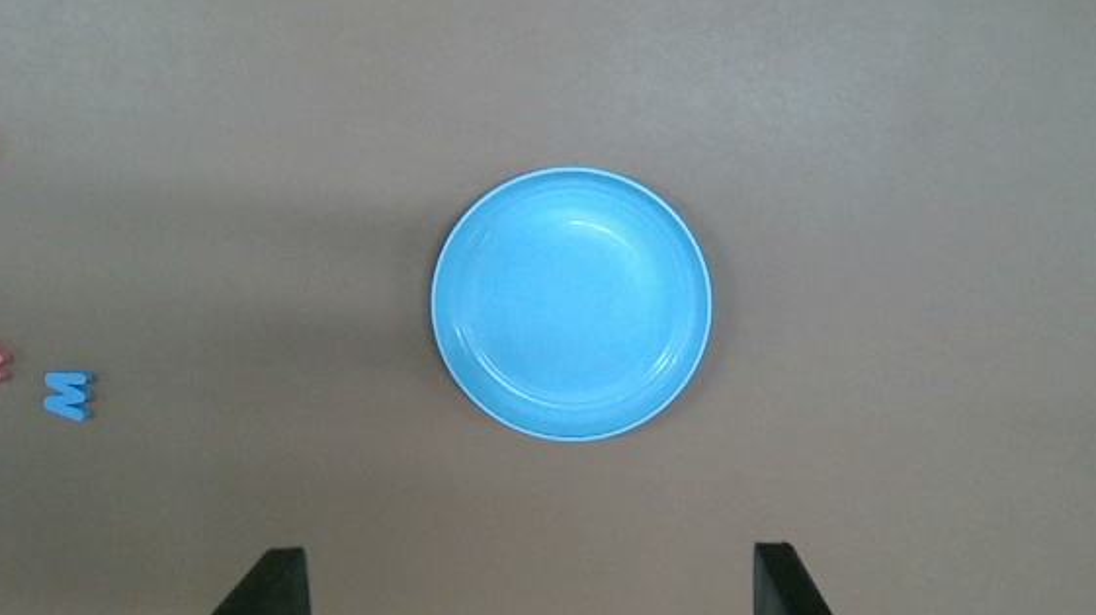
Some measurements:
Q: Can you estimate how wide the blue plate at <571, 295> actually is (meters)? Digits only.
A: 0.196
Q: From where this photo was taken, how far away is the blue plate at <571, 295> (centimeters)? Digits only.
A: 55.1
